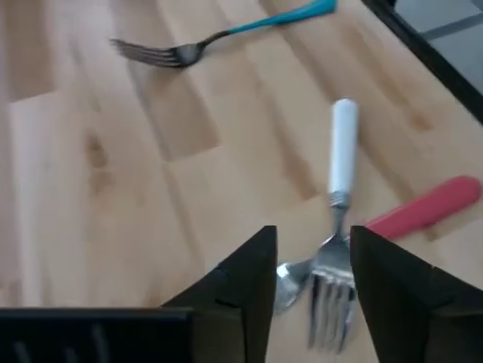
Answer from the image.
(1) If the white-handled fork at column 343, row 142 were shoved to the right across the picture, would it head toward the edge or the middle?
Solution: the edge
(2) To avoid crossing, the arm entering from the image's right edge should take which object, the white-handled fork at column 343, row 142 or the red-handled fork at column 427, row 206?
Solution: the red-handled fork
(3) If you slide a sheet of paper up over the printed photo from its bottom edge, which of the white-handled fork at column 343, row 142 or the red-handled fork at column 427, row 206 gets hidden first?
Solution: the red-handled fork
